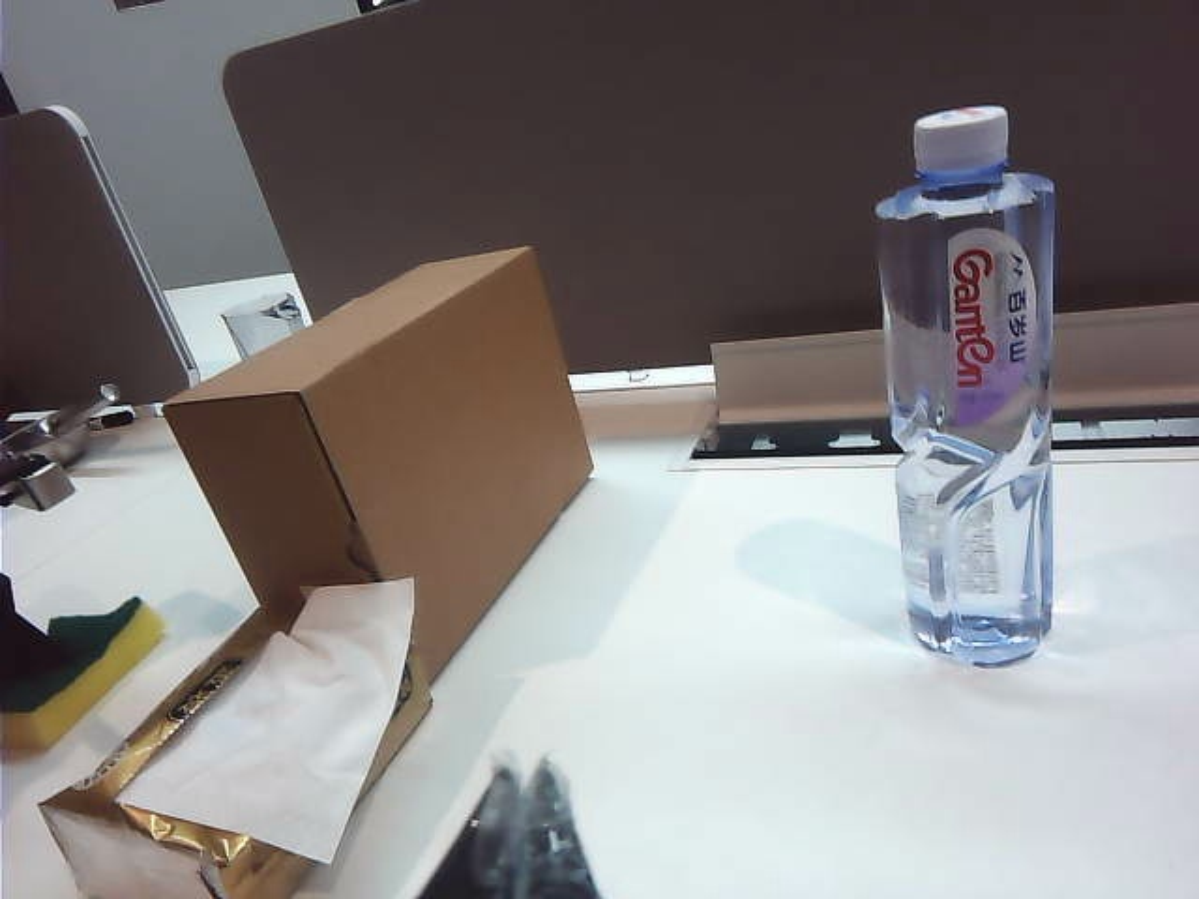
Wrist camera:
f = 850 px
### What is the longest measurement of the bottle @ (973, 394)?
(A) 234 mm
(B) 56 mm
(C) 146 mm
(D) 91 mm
A

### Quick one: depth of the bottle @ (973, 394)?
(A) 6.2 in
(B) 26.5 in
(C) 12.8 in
C

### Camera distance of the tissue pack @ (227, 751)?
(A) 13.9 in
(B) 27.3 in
A

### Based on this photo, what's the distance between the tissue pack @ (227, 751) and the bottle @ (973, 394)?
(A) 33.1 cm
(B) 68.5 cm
A

